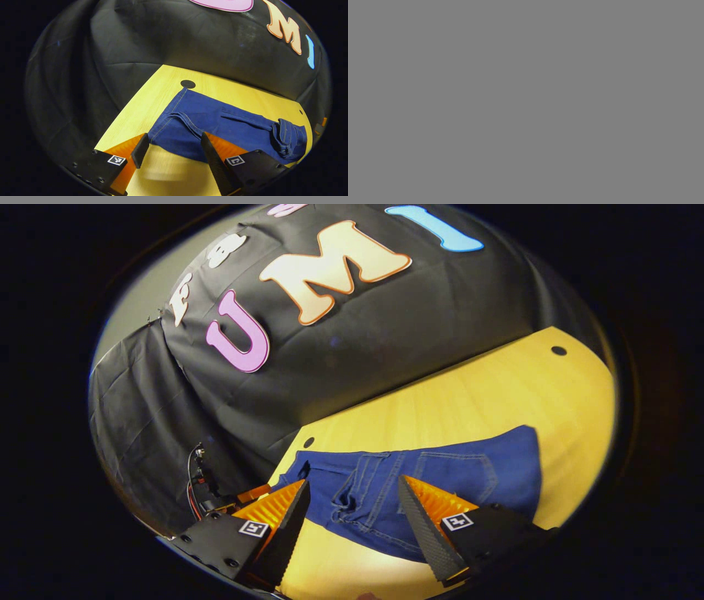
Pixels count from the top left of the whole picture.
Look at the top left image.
In this image, the depth of the spot at pixel (195,78) is roughly 0.414 m.
Going straight from the spot at pixel (233,147) to the yellow table at pixel (131,116) covers 0.209 m.
Measured in 3D, the distance from the spot at pixel (168,122) to the spot at pixel (166,137) is 0.041 m.
From the viewpoint of this photo, the yellow table at pixel (131,116) is 0.222 m away.
For the spot at pixel (186,107) versus the spot at pixel (171,66), closer to the camera is the spot at pixel (186,107).
Relative to the spot at pixel (166,137), the spot at pixel (171,55) is further back by 0.236 m.
From the camera, the spot at pixel (168,122) is more distant than the spot at pixel (233,147) by 0.125 m.
